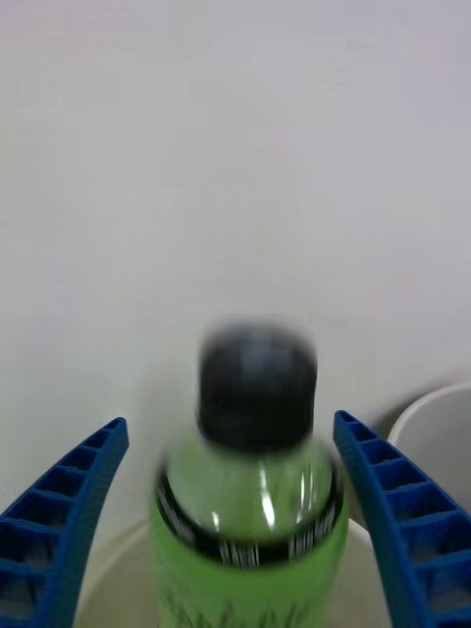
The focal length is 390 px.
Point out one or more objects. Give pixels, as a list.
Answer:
- bottle [249,491]

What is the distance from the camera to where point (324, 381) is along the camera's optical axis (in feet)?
0.83

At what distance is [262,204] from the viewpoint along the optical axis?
0.18 m

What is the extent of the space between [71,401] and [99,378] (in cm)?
1.8

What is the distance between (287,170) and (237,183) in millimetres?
26

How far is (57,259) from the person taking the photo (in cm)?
15.9

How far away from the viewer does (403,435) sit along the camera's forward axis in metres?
0.30

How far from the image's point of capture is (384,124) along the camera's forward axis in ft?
0.62

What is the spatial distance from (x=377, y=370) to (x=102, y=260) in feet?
0.66

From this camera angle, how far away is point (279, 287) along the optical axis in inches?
8.03

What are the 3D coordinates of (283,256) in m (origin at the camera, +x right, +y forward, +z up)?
(0.025, 0.197, 0.030)

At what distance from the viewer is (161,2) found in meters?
0.14

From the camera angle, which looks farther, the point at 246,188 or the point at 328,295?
the point at 328,295

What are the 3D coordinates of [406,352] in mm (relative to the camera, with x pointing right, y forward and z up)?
(126, 282, -27)

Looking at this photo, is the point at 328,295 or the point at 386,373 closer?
the point at 328,295

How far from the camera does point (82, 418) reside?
0.625 ft

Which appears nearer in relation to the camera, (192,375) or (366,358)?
(192,375)

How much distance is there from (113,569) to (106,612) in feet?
0.09
